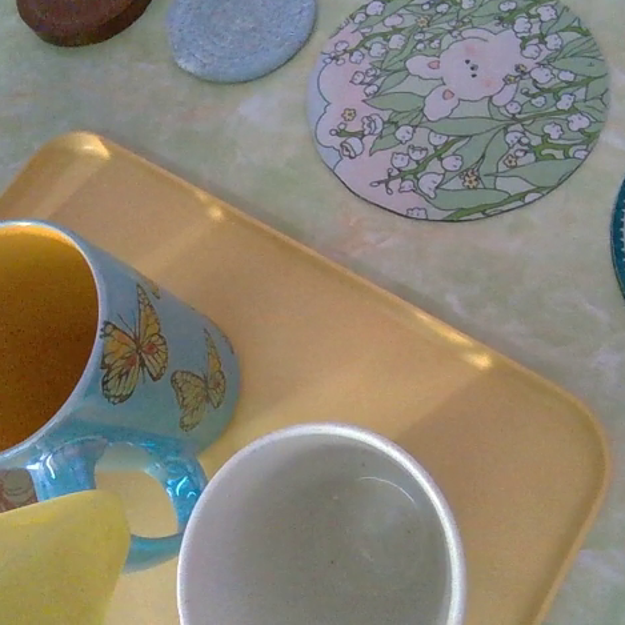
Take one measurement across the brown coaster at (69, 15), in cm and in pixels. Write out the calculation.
True span ≈ 9.1 cm
Opposite edges: (20, 15), (140, 15)
Span in pixels = 140 - 20 = 120 px
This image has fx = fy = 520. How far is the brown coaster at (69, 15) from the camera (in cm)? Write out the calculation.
Depth = focal length * true span / span in pixels = 520 * 9.1 / 120 = 39.4 cm
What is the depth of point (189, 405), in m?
0.220
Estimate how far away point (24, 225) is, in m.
0.183
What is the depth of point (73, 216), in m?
0.323
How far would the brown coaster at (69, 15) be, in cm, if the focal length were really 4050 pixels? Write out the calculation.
Depth = focal length * true span / span in pixels = 4050 * 9.1 / 120 = 307.1 cm
